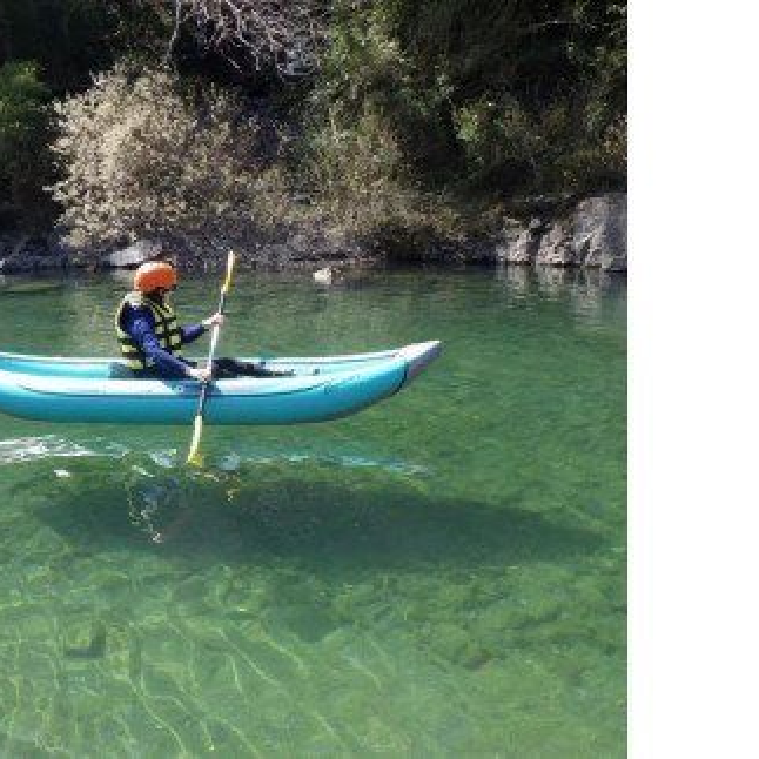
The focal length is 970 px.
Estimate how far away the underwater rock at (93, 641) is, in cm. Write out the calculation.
Edges: (66, 656), (104, 625)
Real size ≈ 20.9 cm
Size in pixels = √((104 − 66)² + (656 − 625)²) = 49 px
Depth = focal length × real size ÷ size in pixels = 970 × 20.9 ÷ 49 = 413.7 cm
